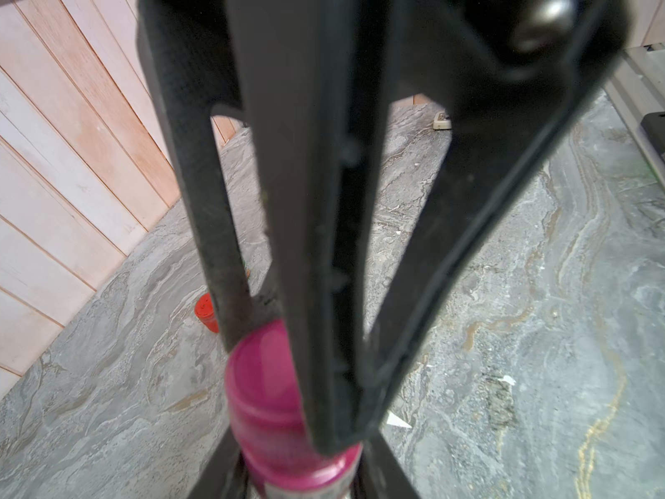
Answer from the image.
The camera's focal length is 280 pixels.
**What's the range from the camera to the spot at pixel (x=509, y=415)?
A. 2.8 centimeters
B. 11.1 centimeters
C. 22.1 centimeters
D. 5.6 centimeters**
C

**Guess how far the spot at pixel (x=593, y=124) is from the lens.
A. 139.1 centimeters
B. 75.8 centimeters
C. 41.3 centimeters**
C

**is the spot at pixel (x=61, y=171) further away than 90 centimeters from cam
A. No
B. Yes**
A

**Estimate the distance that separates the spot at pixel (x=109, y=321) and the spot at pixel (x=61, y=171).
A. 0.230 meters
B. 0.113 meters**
A

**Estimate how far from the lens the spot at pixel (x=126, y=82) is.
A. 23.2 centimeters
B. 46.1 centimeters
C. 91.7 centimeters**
B

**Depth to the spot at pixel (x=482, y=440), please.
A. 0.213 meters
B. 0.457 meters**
A

